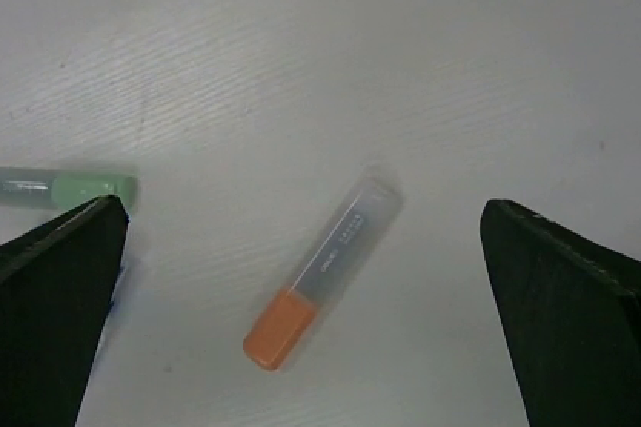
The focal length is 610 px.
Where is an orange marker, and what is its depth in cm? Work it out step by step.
Pixel: (371, 206)
Endpoints: (256, 363), (386, 186)
Apparent span = sqrt((386 - 256)^2 + (363 - 186)^2) = 220 px
Actual span: about 11.8 cm
Distance = focal length * actual span / apparent span = 610 * 11.8 / 220 = 32.7 cm
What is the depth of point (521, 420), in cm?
31.0
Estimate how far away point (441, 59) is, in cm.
33.2
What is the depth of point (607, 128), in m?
0.313
